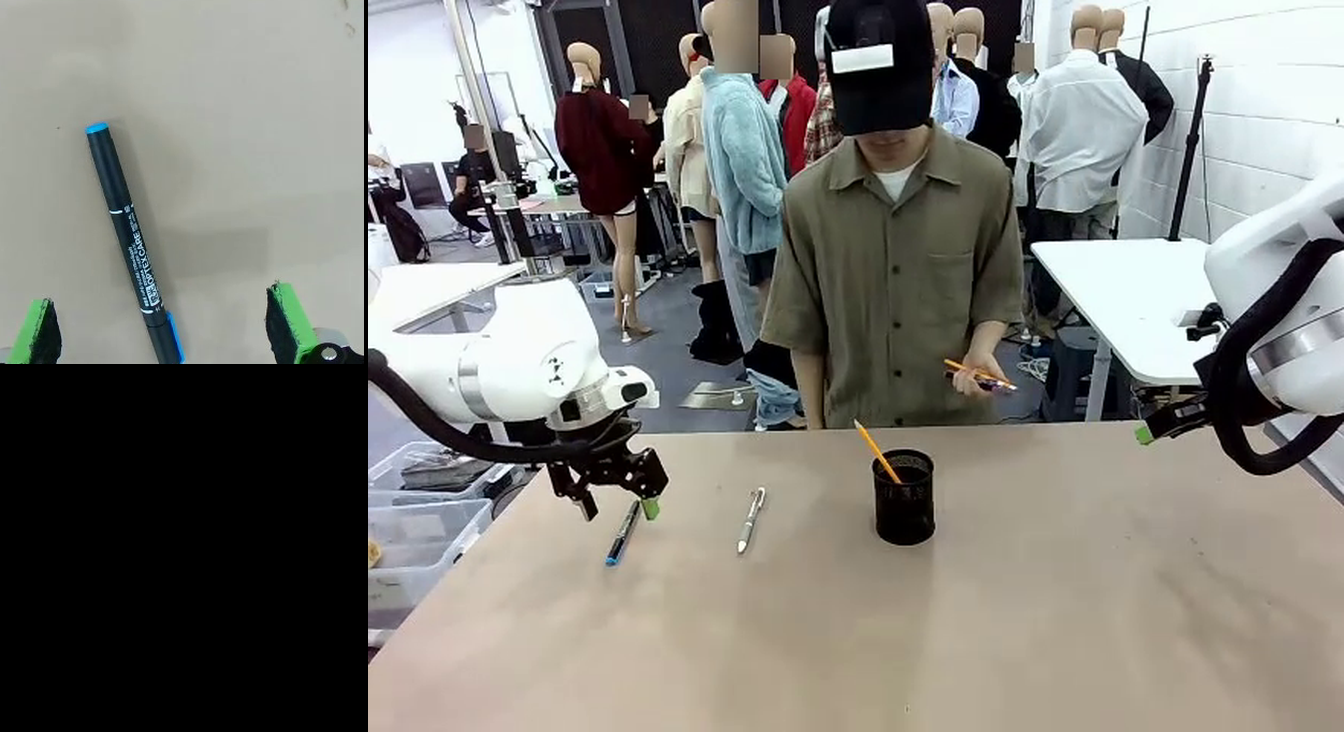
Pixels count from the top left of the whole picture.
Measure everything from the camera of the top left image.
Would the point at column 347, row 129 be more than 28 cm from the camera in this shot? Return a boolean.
False

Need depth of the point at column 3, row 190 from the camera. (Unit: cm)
The depth is 15.4 cm.

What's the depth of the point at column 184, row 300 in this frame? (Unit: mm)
184 mm from the camera.

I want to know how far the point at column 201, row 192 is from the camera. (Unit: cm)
The depth is 16.7 cm.

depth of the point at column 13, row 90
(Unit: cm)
Roughly 14.3 cm from the viewpoint.

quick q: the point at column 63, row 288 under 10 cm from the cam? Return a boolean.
False

